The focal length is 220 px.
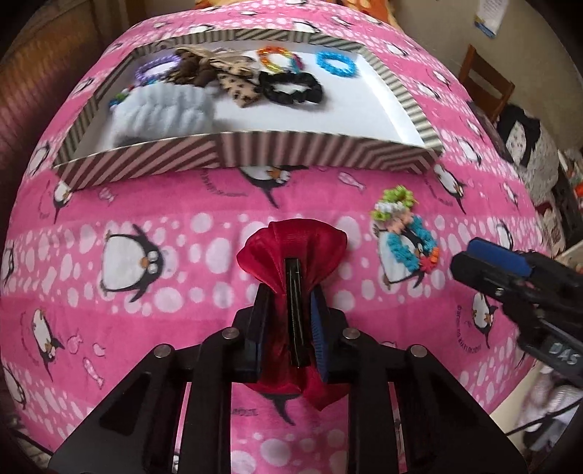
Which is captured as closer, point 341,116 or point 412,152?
point 412,152

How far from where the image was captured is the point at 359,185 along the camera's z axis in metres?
0.163

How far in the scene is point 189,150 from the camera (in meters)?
0.124

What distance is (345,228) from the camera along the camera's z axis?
0.490 feet

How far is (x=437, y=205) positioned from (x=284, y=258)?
0.512ft

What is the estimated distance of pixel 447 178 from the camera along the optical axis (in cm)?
19.0

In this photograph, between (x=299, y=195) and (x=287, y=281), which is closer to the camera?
(x=287, y=281)

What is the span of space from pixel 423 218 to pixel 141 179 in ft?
0.745

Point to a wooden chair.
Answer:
(486, 82)

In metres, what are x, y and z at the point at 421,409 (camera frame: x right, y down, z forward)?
(0.038, 0.049, 0.042)

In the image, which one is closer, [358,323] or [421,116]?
[358,323]

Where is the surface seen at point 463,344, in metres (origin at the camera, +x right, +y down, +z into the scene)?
(0.145, 0.087, 0.128)

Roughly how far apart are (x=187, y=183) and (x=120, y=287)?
0.281 feet

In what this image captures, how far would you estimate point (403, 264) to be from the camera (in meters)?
0.146

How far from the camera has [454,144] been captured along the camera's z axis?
0.223 m

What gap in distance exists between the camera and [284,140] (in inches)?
5.09

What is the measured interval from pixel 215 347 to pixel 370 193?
0.148 m

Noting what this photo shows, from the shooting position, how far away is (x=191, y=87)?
0.124 m
